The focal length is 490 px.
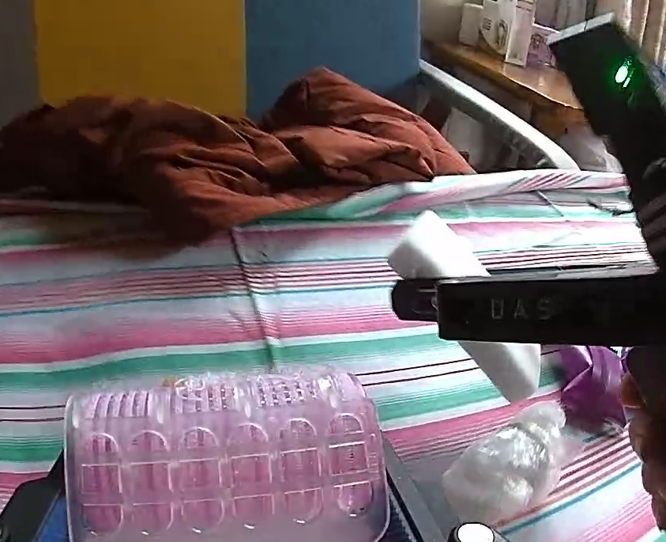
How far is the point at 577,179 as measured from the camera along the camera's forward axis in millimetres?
527

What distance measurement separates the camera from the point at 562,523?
7.97 inches

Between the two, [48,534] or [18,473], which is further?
[18,473]

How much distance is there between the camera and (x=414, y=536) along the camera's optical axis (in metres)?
0.078

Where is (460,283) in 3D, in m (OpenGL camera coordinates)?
(0.042, -0.004, -0.156)

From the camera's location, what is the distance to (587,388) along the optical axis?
10.09 inches

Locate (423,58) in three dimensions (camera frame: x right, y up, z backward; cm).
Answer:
(27.3, 58.3, -124.3)

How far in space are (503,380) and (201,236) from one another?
0.647 ft

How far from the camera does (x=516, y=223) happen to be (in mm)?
441

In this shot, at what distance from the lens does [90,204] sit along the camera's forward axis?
33.6cm

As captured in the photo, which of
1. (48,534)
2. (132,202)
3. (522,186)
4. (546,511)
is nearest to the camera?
(48,534)

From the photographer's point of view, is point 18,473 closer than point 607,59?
No

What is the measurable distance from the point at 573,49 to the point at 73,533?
0.606 ft

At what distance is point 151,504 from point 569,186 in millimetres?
563

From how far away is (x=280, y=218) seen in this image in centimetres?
37.0

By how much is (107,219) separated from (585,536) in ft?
1.221

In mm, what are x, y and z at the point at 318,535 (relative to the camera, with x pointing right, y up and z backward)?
(-1, -52, -86)

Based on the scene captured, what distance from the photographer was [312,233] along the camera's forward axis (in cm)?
36.3

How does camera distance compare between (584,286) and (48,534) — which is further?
(584,286)

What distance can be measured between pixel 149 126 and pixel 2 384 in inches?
7.93

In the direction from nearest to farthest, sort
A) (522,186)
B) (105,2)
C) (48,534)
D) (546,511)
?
(48,534), (546,511), (522,186), (105,2)

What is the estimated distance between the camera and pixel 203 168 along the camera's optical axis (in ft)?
1.058

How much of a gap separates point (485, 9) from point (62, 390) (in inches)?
52.97
